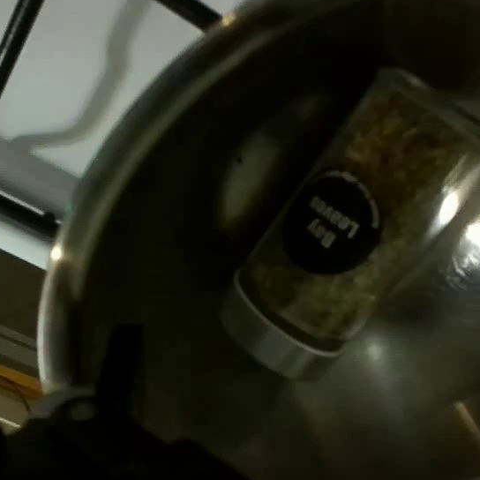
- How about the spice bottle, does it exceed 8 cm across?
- nope
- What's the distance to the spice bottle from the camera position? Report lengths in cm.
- 18.3 cm
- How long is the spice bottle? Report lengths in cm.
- 9.2 cm
